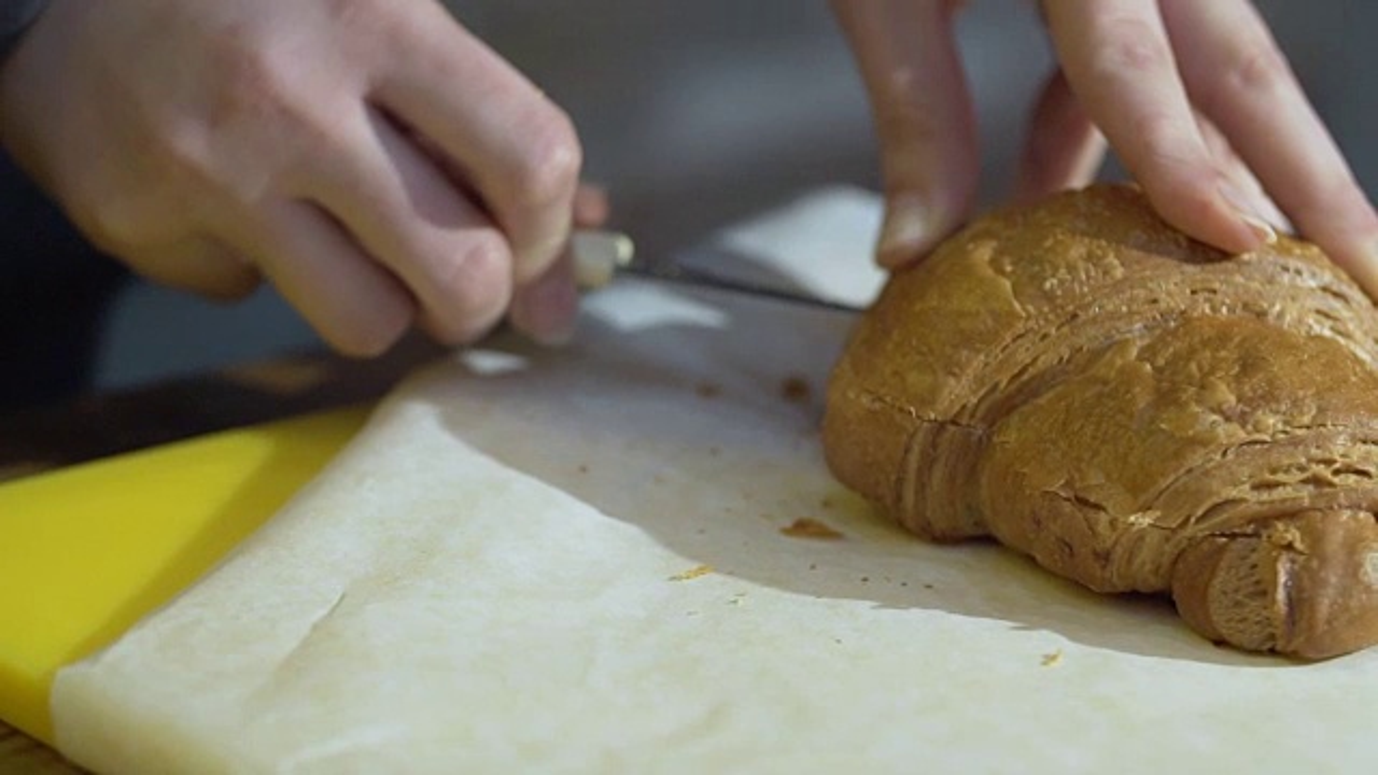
Where along the depth axis is the knife, counting from the camera in metres?
0.597 m
Tell me the distance between the camera and the surface at column 46, row 379. (Unit: metres)
0.645 m
How much distance lies between the surface at column 246, row 50 and the knife at column 621, row 261, point to point in metres?
0.115 m
